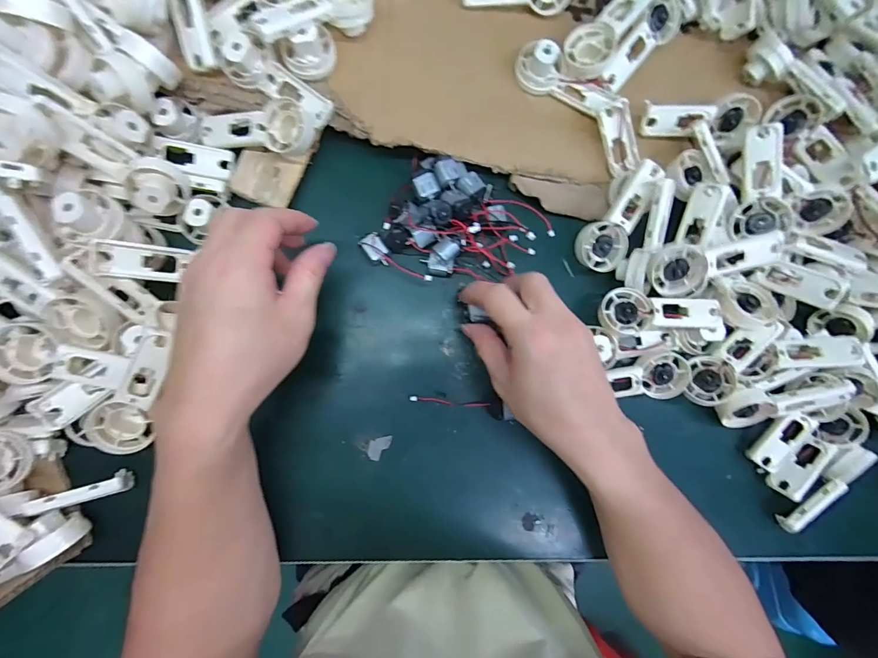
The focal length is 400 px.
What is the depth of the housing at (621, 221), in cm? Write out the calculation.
Endpoints: (664, 173), (583, 266)
Actual span ~ 10.2 cm
Span in the image = sqrt((664 - 583)**2 + (266 - 173)**2) = 123 px
Distance from the camera = focal length * actual span / span in the image = 400 * 10.2 / 123 = 33.2 cm
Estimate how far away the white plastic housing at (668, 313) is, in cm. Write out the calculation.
Endpoints: (598, 307), (724, 324)
Actual span ~ 10.4 cm
Span in the image = sqrt((724 - 598)**2 + (324 - 307)**2) = 127 px
Distance from the camera = focal length * actual span / span in the image = 400 * 10.4 / 127 = 32.8 cm
